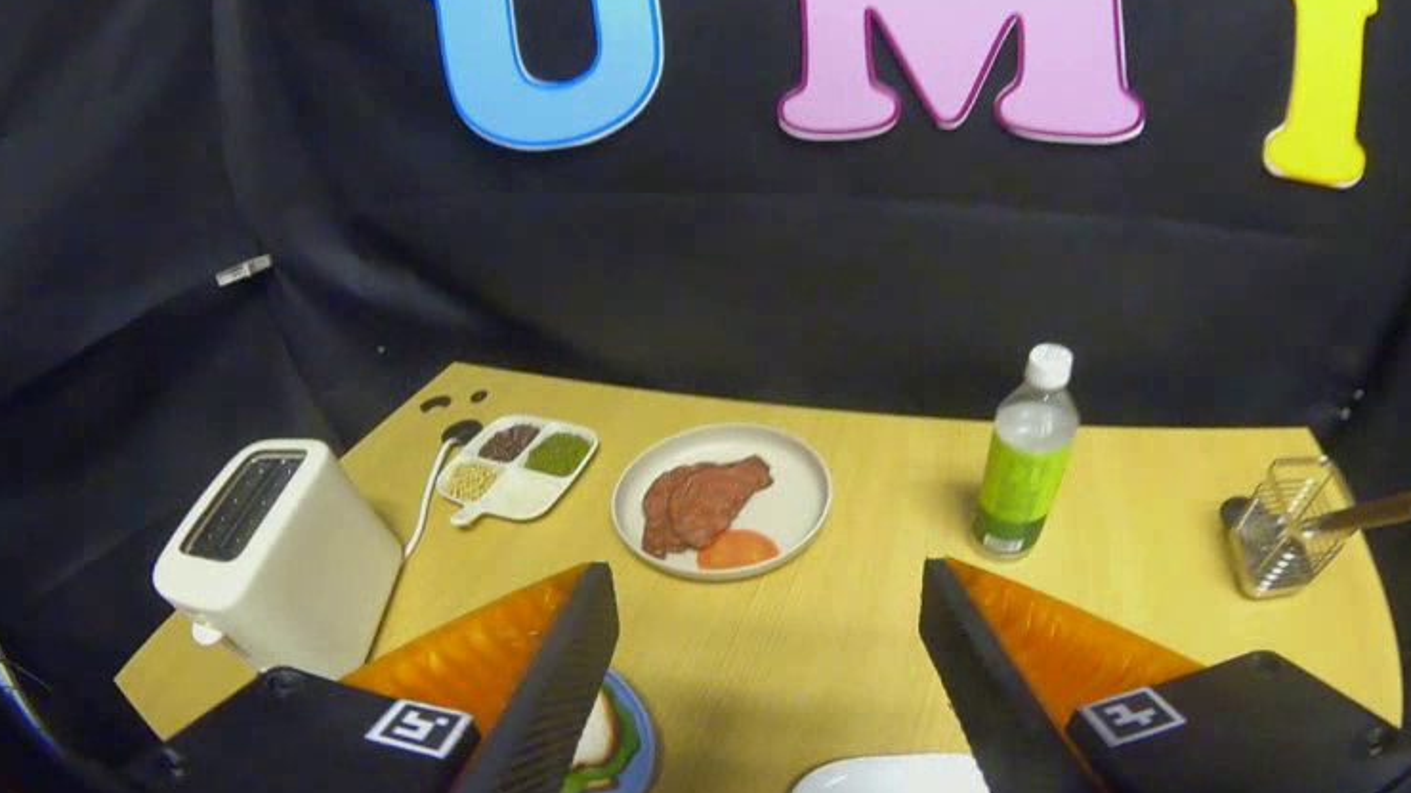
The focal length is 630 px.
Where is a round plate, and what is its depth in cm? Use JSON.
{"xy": [785, 507], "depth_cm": 54.4}
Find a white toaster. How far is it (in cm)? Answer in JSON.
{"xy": [275, 570], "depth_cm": 30.1}
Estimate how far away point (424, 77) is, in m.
0.640
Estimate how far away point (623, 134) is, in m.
0.629
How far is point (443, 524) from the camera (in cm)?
53.7
